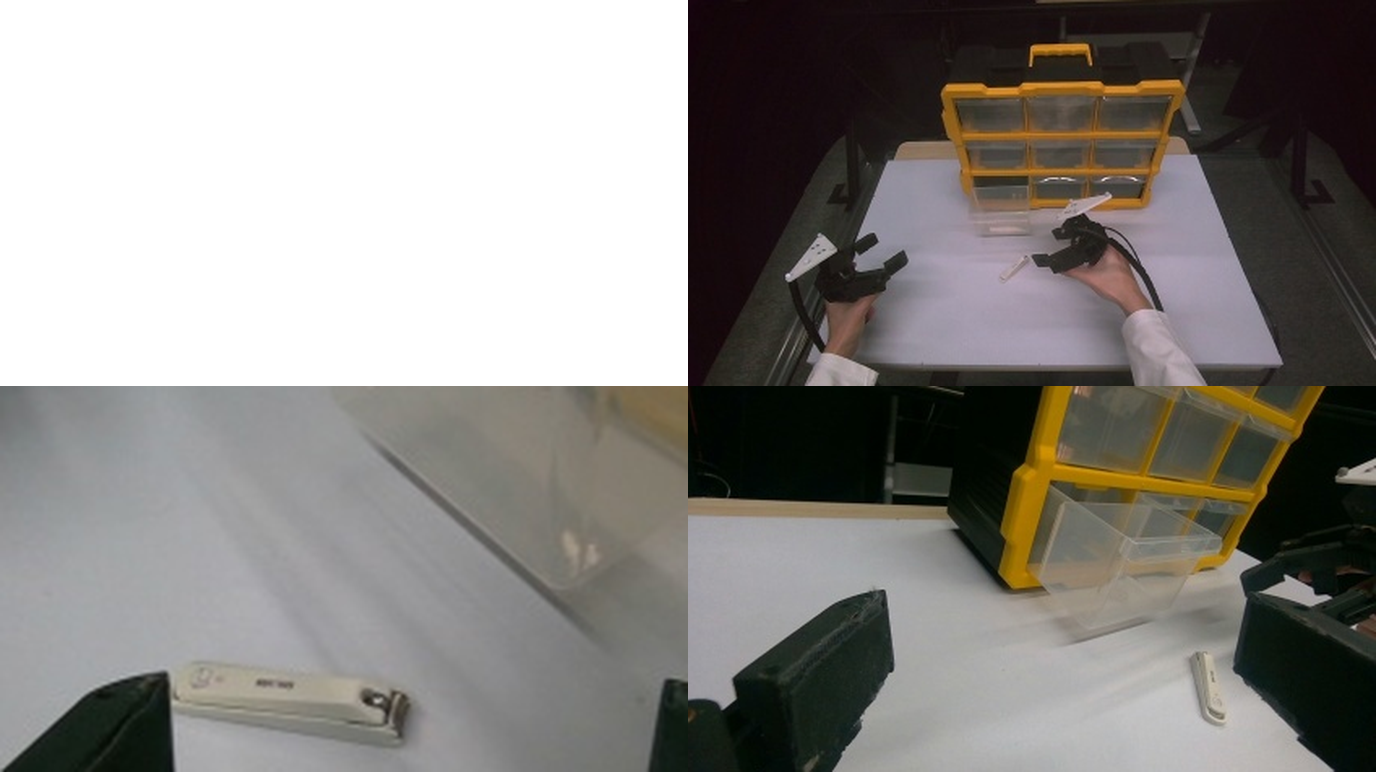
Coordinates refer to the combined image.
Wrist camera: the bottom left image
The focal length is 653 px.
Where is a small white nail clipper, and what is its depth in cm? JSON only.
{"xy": [291, 701], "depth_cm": 17.3}
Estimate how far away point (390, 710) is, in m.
0.17
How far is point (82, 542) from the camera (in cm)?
24.1
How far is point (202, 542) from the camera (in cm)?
22.9
